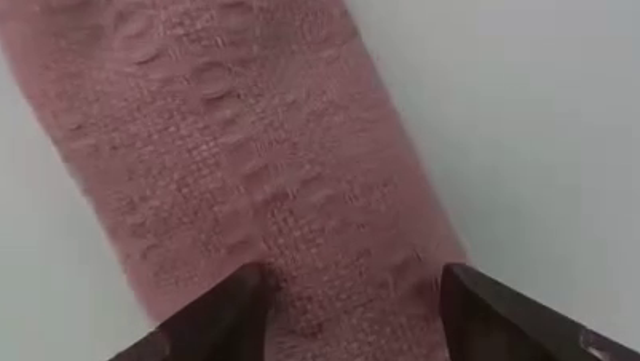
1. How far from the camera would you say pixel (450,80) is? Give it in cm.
Approx. 15 cm.
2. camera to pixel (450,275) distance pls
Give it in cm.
Approx. 10 cm.
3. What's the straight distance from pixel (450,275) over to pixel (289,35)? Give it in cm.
Approx. 6 cm.
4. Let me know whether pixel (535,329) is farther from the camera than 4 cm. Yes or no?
Yes.
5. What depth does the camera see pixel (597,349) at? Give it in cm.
Approx. 7 cm.
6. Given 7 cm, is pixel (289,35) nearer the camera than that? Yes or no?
No.
